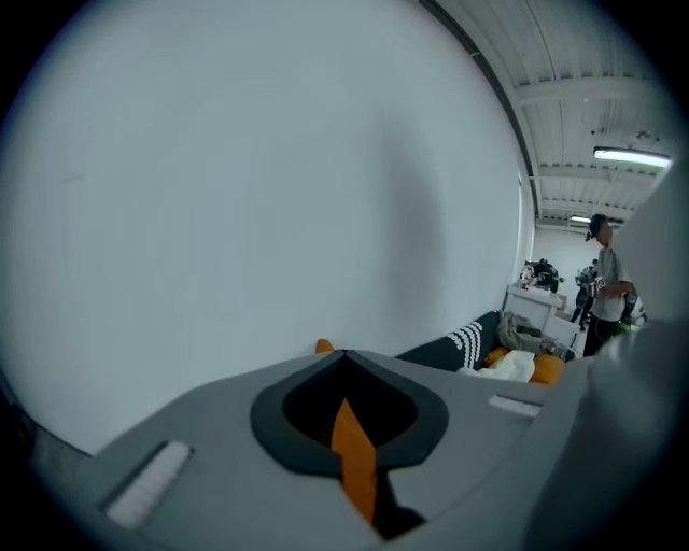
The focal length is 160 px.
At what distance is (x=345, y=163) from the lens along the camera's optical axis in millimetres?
246

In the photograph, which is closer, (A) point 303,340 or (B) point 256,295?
(B) point 256,295

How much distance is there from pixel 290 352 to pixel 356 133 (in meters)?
0.41

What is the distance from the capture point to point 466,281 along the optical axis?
1.820 ft

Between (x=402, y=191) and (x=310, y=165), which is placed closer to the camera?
(x=310, y=165)

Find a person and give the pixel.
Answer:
(604, 285)

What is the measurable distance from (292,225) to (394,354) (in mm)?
400

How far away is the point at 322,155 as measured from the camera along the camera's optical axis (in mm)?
225

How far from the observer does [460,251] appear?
0.49 m

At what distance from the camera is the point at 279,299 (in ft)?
0.78

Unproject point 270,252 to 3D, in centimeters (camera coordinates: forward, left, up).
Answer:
(22.0, 10.7, 2.9)

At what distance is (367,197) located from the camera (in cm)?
28.0

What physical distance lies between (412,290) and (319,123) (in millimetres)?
404

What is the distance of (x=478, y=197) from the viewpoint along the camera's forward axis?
0.51m

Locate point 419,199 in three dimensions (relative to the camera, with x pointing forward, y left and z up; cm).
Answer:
(34.8, -17.7, 17.5)

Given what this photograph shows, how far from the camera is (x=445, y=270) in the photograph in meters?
0.46

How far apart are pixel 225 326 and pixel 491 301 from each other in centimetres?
129.6

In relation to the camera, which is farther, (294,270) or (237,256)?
(294,270)
